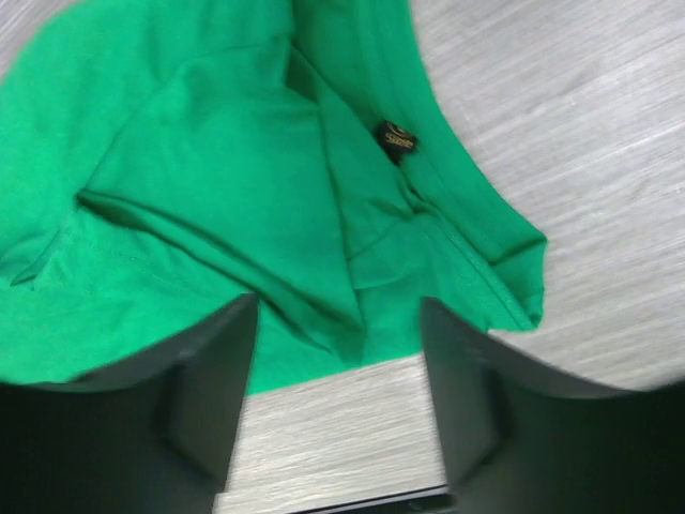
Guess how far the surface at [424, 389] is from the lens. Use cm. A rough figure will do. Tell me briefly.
The z-distance from the camera to the surface at [424, 389] is 23 centimetres.
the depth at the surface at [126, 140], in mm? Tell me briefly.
The estimated depth of the surface at [126, 140] from the camera is 210 millimetres.
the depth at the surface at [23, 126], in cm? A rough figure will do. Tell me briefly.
The surface at [23, 126] lies at roughly 22 centimetres from the camera.
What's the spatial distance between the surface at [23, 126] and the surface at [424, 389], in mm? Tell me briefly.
The Euclidean distance from the surface at [23, 126] to the surface at [424, 389] measures 257 millimetres.
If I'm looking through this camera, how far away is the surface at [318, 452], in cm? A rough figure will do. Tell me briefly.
The surface at [318, 452] lies at roughly 26 centimetres from the camera.
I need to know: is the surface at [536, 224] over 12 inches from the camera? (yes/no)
No
